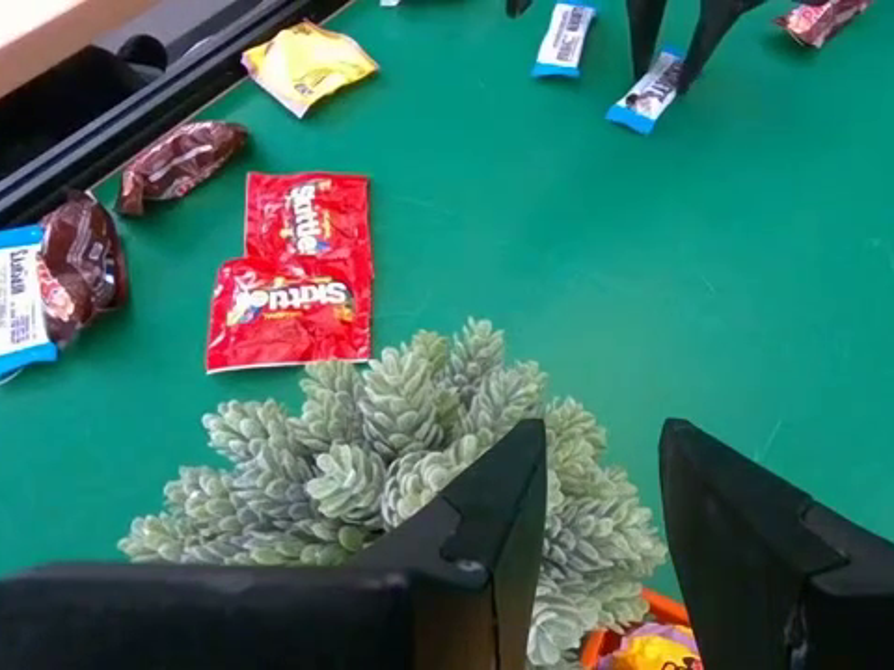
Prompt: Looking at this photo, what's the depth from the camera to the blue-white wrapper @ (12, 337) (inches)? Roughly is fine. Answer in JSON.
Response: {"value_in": 12}

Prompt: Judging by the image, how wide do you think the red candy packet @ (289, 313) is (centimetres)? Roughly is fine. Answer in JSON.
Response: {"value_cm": 8}

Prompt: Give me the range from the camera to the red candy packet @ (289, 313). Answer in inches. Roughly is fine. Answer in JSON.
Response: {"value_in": 13}

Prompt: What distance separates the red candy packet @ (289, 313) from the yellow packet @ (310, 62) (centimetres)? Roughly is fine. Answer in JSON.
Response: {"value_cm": 20}

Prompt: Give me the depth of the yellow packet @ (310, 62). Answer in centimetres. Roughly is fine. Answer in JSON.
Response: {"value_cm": 41}

